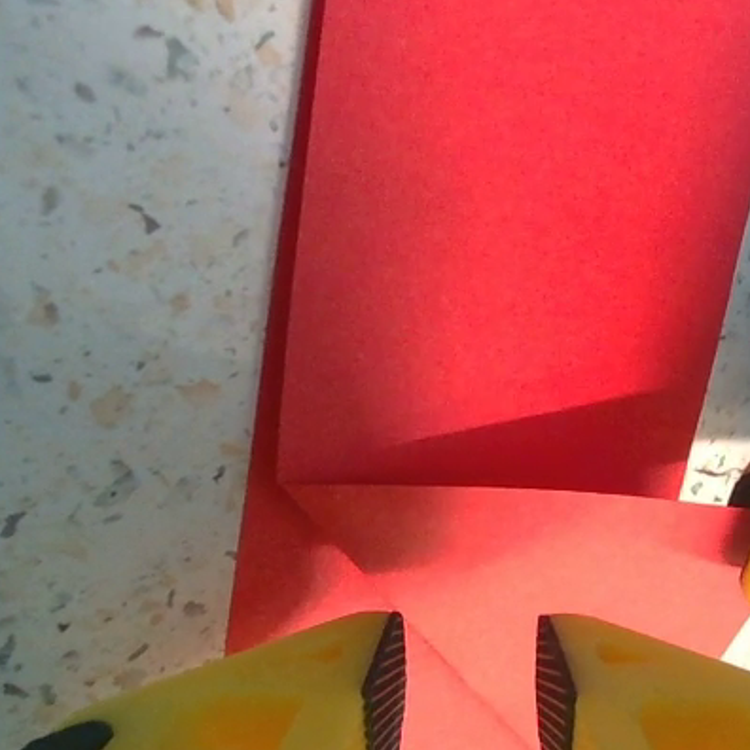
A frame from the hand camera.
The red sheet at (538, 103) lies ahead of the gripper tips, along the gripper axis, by 3.9 centimetres.
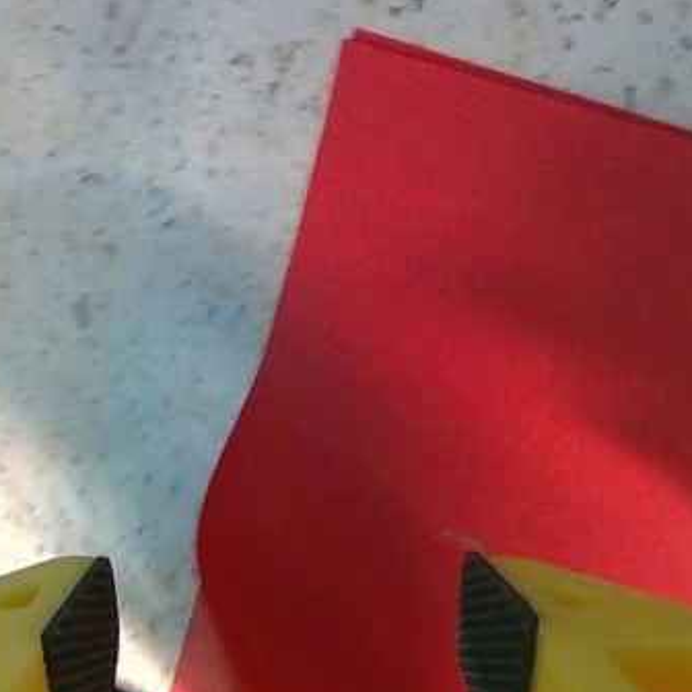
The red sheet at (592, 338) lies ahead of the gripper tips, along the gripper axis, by 3.1 centimetres.
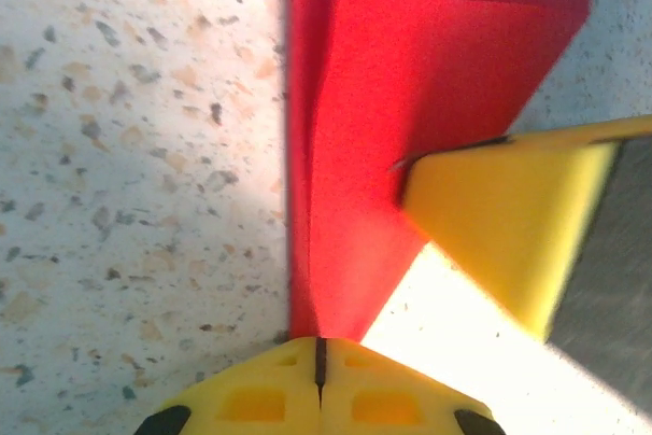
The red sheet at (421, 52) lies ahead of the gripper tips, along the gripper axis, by 3.1 centimetres.
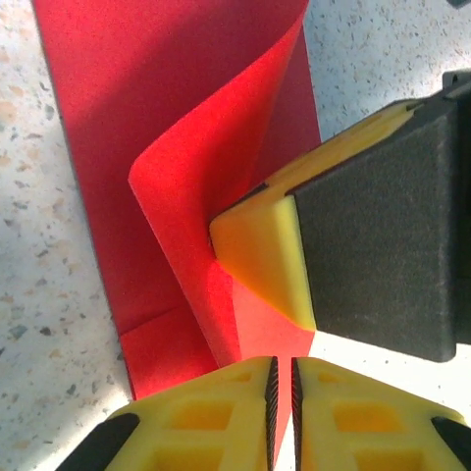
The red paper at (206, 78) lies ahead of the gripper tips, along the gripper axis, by 6.4 centimetres.
